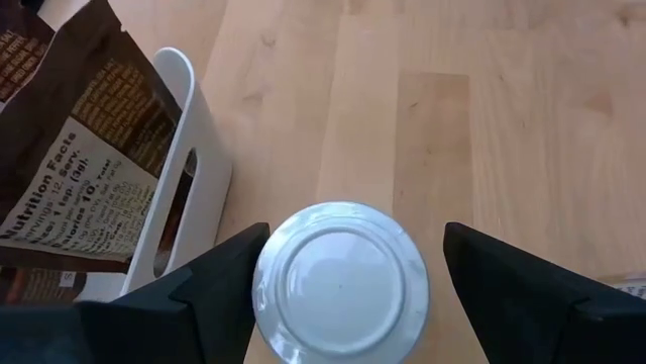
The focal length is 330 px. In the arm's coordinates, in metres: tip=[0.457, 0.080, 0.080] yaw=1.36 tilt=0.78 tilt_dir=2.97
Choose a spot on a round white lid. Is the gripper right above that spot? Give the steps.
Round white lid: pixel (339, 291)
Where the gripper would land: (355, 242)
Offset right in the image ≈ -0.005 m
Offset up in the image ≈ -0.019 m
Image right, in the arm's axes = (cos(yaw), sin(yaw)) = (cos(1.36), sin(1.36)) = (0.209, 0.978)
Image up, in the arm's axes = (-sin(yaw), cos(yaw)) = (-0.978, 0.209)
Move = offset right × image right + offset up × image up = -0.005 × (0.209, 0.978) + (-0.019) × (-0.978, 0.209) = (0.018, -0.009) m
Target = tip + move = (0.457, 0.080) + (0.018, -0.009) = (0.475, 0.071) m
Length of the move = √(0.018² + (-0.009)²) = 0.02012 m
Lined up (within 0.02 m)? 0.02012 ≥ 0.02, so no
